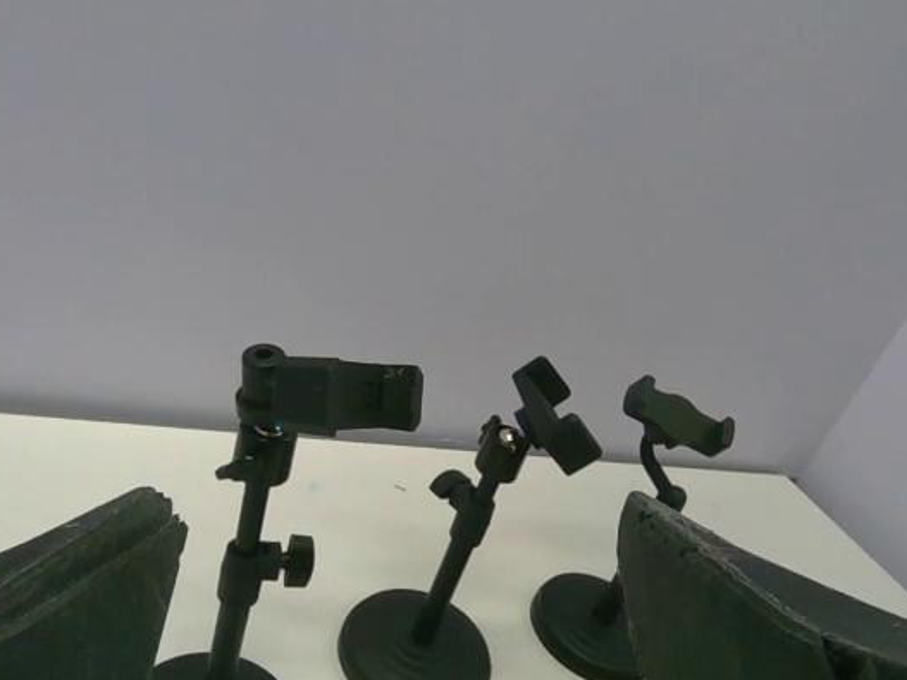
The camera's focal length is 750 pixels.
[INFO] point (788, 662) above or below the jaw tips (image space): below
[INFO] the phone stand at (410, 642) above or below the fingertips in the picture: below
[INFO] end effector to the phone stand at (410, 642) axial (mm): 129
